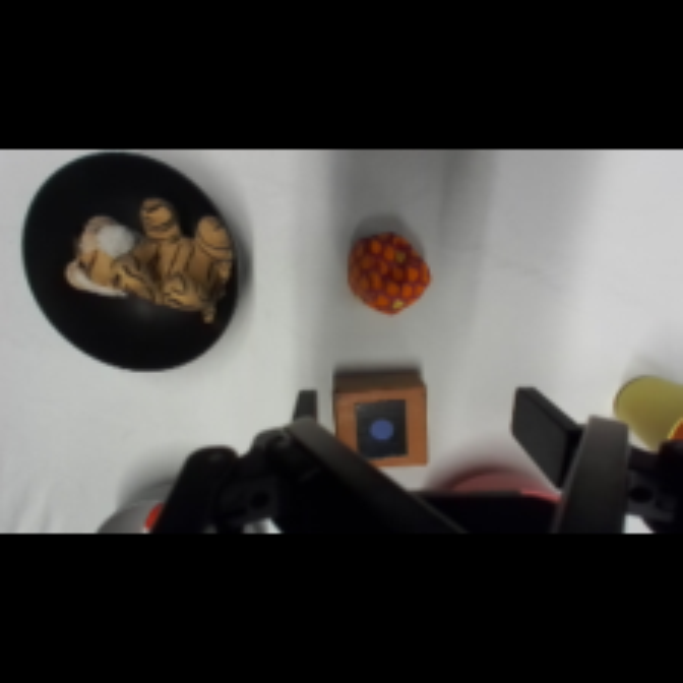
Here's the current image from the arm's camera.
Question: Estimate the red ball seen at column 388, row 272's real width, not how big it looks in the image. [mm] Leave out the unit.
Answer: 68

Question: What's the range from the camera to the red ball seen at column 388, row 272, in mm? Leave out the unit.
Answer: 312

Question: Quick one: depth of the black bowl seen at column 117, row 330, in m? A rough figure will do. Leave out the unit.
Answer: 0.35

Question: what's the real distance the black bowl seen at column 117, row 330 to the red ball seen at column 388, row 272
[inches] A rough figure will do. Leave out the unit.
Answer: 10

